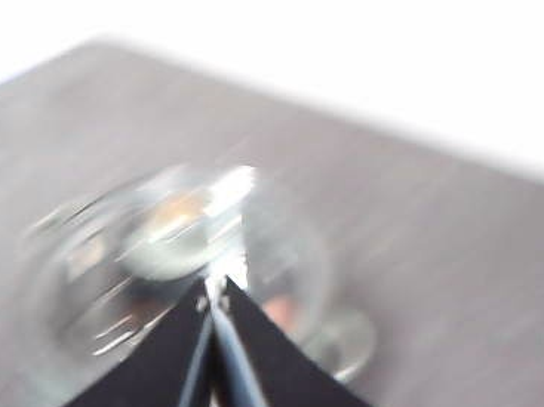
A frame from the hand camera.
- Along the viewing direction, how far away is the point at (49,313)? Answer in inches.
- 19.6 inches.
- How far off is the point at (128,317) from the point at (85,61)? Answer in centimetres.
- 57.7 centimetres.
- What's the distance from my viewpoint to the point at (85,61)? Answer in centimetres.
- 104.8 centimetres.
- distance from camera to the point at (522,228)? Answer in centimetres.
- 75.8 centimetres.
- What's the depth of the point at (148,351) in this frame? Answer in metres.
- 0.096 metres.
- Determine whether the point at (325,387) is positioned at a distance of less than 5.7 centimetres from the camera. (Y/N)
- N.
